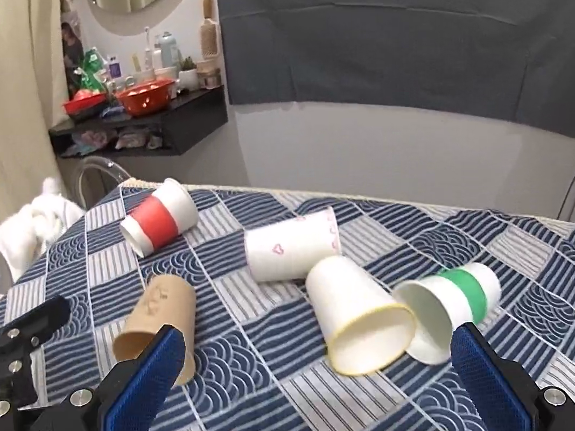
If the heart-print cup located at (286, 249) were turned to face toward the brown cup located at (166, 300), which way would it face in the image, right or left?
left
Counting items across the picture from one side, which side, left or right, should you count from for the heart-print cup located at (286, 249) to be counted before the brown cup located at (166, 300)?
right
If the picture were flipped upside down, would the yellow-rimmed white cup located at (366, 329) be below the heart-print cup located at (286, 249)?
no
